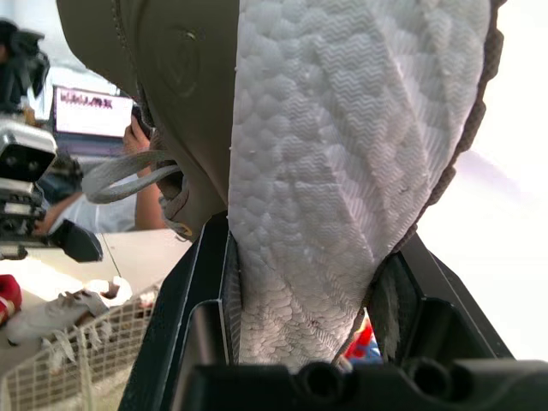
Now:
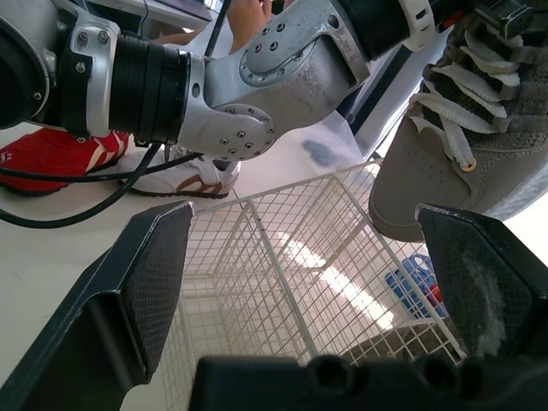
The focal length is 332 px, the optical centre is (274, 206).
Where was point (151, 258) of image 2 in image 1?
on the gripper
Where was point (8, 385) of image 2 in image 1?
on the gripper
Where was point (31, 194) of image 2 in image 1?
out of view
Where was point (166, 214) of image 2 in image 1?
on the gripper
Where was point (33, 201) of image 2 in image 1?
out of view
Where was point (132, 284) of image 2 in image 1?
on the gripper
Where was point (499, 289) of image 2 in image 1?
on the gripper
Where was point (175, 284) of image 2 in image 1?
on the gripper
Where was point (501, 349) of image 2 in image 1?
on the gripper
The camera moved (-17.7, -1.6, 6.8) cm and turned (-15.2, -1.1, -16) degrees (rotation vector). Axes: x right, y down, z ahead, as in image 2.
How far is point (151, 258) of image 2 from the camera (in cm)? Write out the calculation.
In image 1: it moves with the camera, so can't triangulate
Estimated depth ≈ 6.9 cm
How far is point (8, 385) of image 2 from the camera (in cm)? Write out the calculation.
In image 1: it moves with the camera, so can't triangulate
Estimated depth ≈ 4.9 cm
